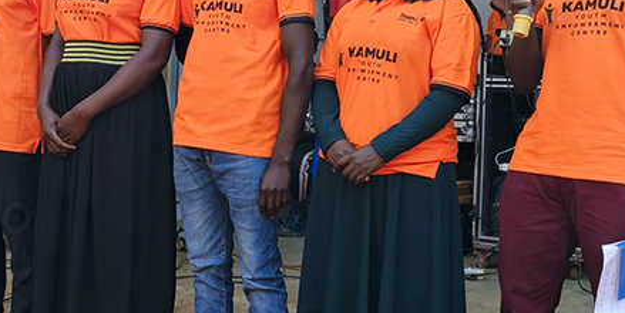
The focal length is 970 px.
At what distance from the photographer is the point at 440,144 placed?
9.84 feet

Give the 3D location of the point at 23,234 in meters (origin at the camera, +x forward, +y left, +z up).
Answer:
(3.76, 1.08, -0.29)

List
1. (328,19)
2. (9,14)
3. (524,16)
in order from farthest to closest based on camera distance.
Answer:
(328,19)
(9,14)
(524,16)

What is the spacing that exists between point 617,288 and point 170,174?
1.64m

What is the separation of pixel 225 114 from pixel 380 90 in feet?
1.88

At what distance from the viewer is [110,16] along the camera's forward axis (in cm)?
334

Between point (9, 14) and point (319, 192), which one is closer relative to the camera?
point (319, 192)

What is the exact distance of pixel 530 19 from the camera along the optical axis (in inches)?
102

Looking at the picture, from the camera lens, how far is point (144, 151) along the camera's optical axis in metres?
3.39

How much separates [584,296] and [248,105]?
9.12 feet

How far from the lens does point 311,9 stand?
322 cm

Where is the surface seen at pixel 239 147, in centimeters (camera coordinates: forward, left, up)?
(323, 24, 3)

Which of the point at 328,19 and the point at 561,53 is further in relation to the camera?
the point at 328,19

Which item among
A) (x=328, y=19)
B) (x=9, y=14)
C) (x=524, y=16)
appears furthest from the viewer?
(x=328, y=19)

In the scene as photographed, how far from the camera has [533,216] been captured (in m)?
2.75

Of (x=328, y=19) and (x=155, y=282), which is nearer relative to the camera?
(x=155, y=282)

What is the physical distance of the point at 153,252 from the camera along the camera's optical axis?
3441 mm

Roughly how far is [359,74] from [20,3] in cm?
148

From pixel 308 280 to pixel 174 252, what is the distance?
0.63 metres

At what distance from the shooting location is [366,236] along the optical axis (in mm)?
2965

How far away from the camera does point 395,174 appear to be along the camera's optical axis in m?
2.96

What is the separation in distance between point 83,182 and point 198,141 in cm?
44

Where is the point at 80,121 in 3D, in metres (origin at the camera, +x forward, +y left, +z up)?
(3.32, 0.77, 0.12)
